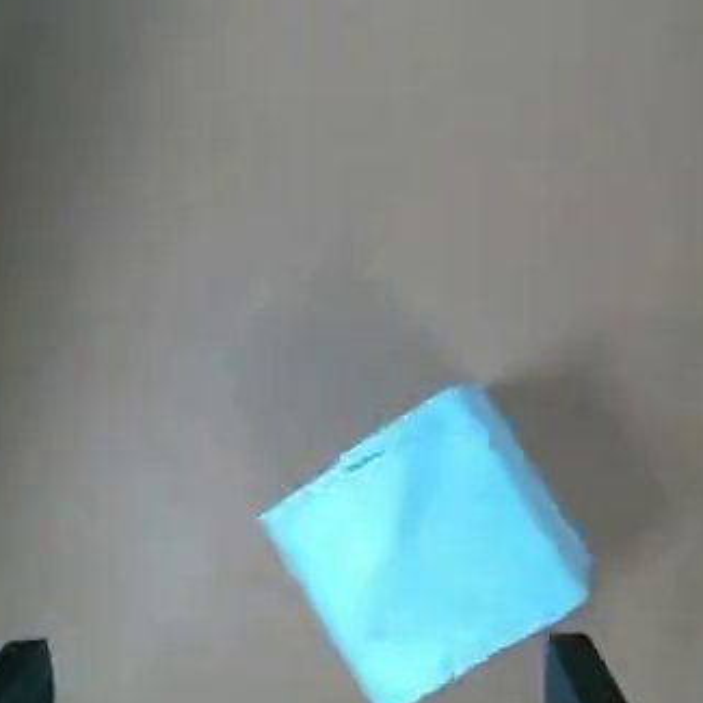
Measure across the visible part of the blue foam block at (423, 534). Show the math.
True span ≈ 6.0 cm
Opposite edges: (365, 440), (497, 653)
Apparent span = √((497 − 365)² + (653 − 440)²) = 251 px
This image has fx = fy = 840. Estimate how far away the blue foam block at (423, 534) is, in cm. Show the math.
Distance = focal length × true span / apparent span = 840 × 6.0 / 251 = 20.1 cm
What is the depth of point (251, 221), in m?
0.284
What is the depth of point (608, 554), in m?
0.251
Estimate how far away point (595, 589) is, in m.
0.252
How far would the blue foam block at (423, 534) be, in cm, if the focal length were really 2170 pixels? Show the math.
Distance = focal length × true span / apparent span = 2170 × 6.0 / 251 = 51.9 cm
